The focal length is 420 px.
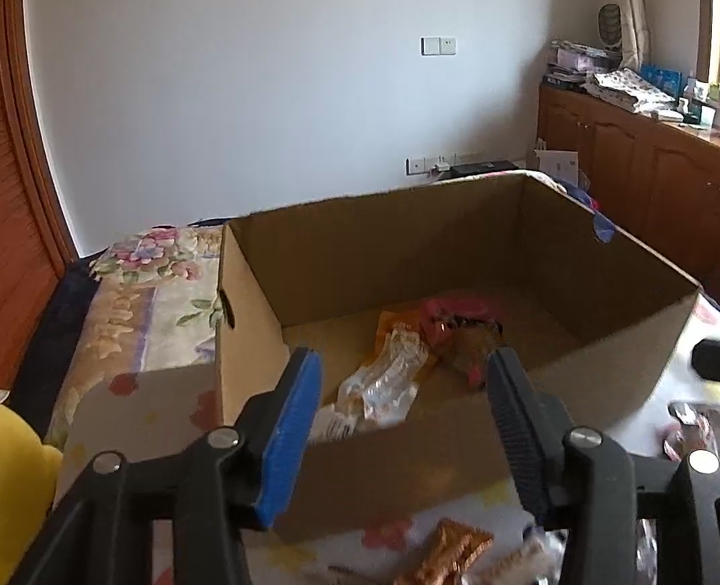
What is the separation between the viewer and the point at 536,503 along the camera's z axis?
0.067 meters

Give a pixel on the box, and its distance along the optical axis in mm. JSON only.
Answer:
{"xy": [611, 371], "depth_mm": 208}

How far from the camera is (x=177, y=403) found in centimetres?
33.1

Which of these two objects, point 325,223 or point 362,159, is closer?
point 325,223

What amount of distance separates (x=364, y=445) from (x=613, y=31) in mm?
2319

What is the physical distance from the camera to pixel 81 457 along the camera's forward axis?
27.6 cm

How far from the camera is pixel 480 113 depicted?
1.858 metres

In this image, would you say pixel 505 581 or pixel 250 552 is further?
pixel 250 552

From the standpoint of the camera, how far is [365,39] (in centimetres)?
156.0

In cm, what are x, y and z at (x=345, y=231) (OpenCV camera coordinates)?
(-1.3, -5.4, 36.7)

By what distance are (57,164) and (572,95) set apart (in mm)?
2485

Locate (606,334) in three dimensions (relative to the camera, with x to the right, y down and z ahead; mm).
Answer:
(211, 41, 312)

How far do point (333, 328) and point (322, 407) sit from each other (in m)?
0.095

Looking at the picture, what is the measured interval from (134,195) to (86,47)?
749mm

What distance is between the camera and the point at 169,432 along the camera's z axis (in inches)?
12.08

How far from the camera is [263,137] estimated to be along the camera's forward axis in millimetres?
1734

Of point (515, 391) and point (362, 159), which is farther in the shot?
point (362, 159)

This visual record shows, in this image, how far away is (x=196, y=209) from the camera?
1852mm
